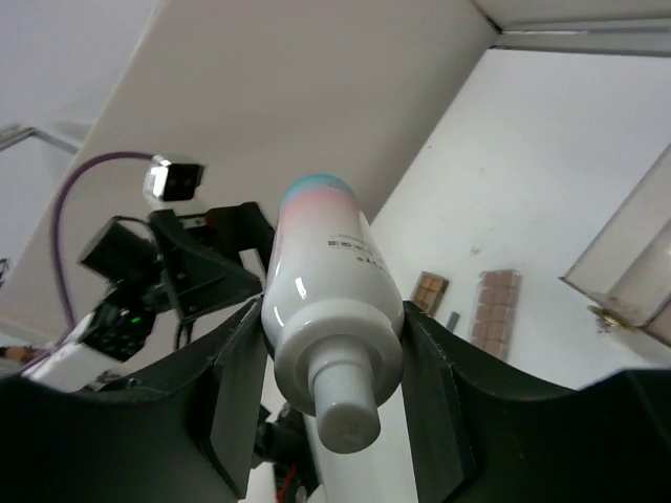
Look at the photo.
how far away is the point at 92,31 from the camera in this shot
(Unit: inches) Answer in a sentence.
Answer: The camera sees the point at 92,31 at a depth of 61.1 in.
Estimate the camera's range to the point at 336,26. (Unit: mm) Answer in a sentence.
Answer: The point at 336,26 appears at a camera distance of 720 mm.
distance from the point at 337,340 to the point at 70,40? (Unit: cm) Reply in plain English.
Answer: Straight-line distance, the point at 337,340 to the point at 70,40: 194.9 cm.
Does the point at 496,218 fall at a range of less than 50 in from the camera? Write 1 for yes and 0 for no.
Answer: 1
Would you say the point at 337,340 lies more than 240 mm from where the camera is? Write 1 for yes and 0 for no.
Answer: 0
